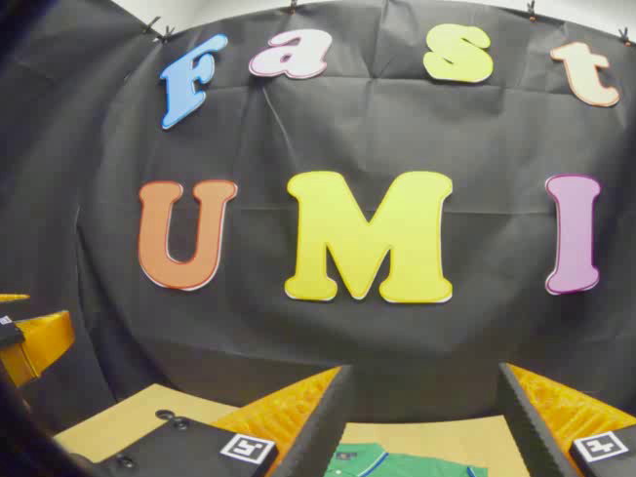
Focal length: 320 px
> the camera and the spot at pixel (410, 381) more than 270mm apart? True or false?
true
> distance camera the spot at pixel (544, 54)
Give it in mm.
610mm
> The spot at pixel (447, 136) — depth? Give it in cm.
65.2cm
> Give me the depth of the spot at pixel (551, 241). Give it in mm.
541mm
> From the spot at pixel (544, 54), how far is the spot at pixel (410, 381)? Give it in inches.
44.3in
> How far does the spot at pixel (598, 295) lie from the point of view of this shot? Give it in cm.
49.7cm
